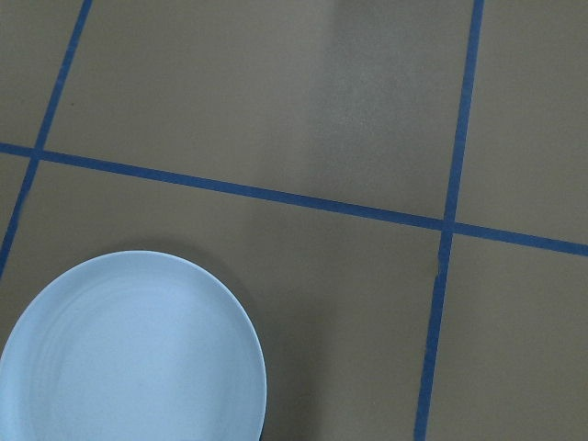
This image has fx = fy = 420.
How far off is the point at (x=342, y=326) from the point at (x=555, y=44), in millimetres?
344 millimetres
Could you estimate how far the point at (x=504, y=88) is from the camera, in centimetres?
40.9 centimetres
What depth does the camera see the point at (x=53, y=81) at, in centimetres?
44.0 centimetres
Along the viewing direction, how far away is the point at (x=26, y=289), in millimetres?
400 millimetres
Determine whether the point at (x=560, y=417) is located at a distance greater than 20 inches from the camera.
no
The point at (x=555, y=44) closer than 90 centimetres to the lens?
yes
